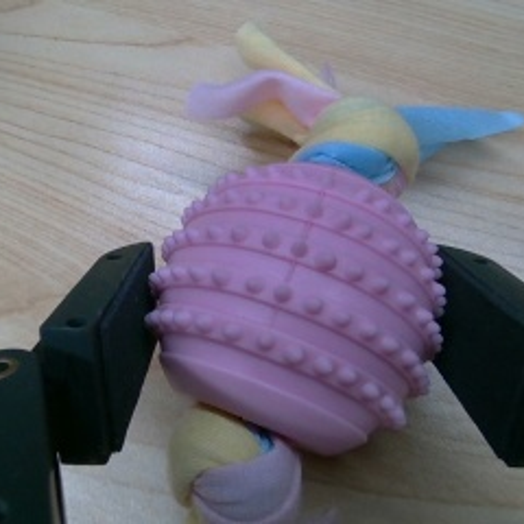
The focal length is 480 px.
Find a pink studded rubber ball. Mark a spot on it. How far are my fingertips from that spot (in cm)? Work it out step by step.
Where the fingertips would meet: at (290, 289), depth ≈ 11.2 cm
Pink studded rubber ball: at (293, 317), depth ≈ 6.7 cm
Ahead = object depth - fingertip depth = 6.7 - 11.2 = -4.5 cm
Right of the fingertips ≈ -0.3 cm
Down from the fingertips ≈ 0.1 cm
Straight-line distance = √(ahead² + right² + down²) = √((-4.5)² + (-0.3)² + 0.1²) = 4.5 cm
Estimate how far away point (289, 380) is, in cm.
6.6
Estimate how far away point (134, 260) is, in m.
0.087
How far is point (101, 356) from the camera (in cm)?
6.8
